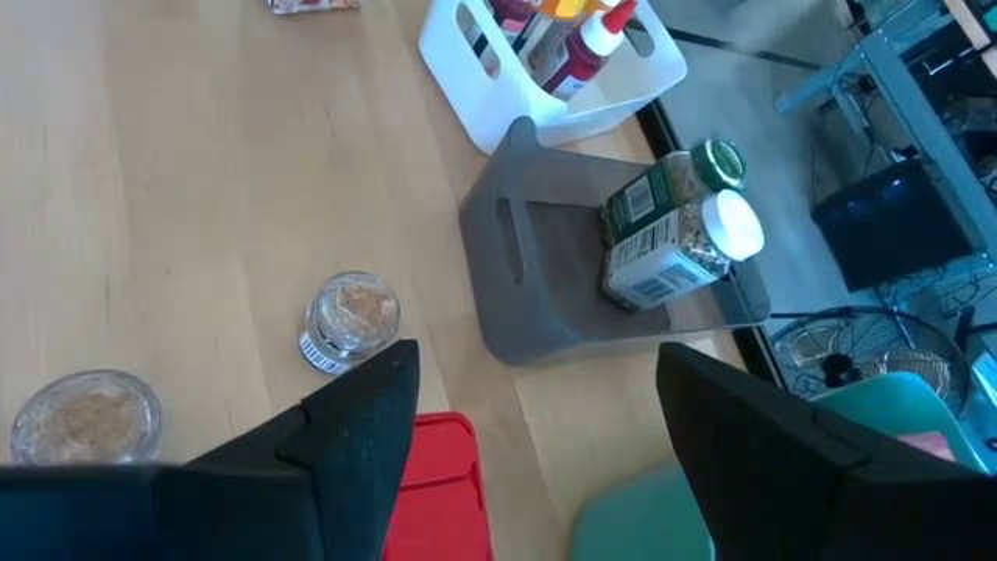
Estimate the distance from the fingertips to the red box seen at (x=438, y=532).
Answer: Roughly 109 millimetres.
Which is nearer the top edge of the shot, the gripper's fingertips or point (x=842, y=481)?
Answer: The gripper's fingertips.
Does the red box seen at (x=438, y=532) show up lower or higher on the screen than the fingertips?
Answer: Lower.
